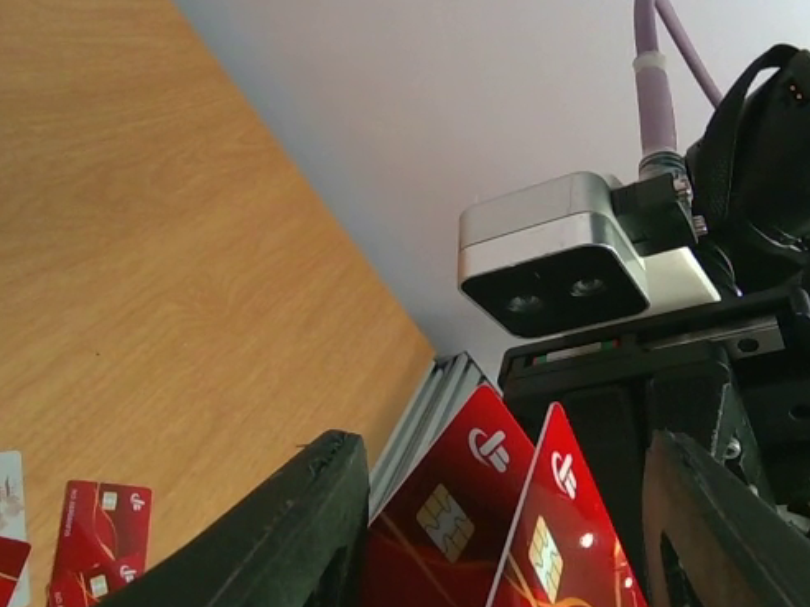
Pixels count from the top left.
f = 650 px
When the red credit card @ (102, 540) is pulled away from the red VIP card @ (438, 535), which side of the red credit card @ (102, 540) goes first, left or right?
left
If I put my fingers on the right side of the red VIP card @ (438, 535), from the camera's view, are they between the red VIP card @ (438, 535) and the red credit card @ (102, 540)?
no
